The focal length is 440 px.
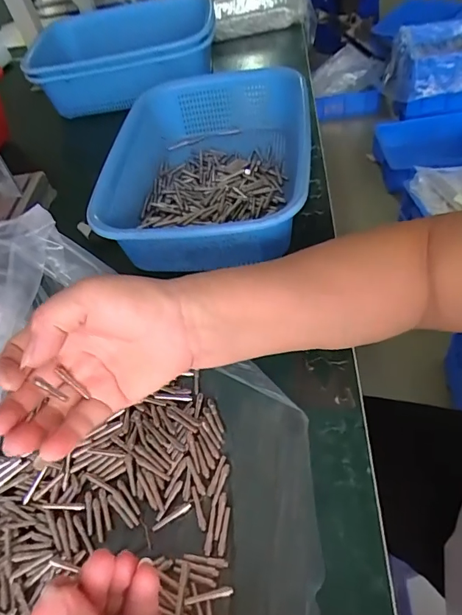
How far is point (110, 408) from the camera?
0.980 feet

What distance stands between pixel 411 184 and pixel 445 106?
0.602 meters

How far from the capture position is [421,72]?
5.215 feet

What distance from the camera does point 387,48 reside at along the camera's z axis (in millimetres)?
2010

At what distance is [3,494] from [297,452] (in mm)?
216

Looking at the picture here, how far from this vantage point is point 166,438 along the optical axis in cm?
33.1

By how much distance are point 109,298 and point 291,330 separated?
12.5 centimetres

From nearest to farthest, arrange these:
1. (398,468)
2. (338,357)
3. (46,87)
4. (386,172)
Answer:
(338,357) → (398,468) → (46,87) → (386,172)

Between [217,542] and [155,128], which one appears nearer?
[217,542]

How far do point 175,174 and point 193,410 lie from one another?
31.8cm

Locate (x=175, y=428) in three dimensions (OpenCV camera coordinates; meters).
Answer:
(-0.042, 0.091, 0.336)

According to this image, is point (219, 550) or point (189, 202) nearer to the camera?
point (219, 550)

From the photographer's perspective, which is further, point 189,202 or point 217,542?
point 189,202

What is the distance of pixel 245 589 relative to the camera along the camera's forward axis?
0.268m

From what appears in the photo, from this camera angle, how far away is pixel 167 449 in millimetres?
327

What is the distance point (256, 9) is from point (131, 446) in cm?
87.5

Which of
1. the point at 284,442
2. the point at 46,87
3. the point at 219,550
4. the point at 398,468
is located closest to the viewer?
the point at 219,550

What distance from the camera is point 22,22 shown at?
29.86 inches

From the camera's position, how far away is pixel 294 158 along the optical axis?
50.0 centimetres

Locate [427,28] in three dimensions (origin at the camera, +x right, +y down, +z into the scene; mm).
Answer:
(737, -1048, 1668)

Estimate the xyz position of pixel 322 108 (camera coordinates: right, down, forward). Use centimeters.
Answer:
(42.3, -92.0, 205.0)

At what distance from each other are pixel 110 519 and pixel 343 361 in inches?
8.12

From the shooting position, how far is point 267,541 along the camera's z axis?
0.280 m
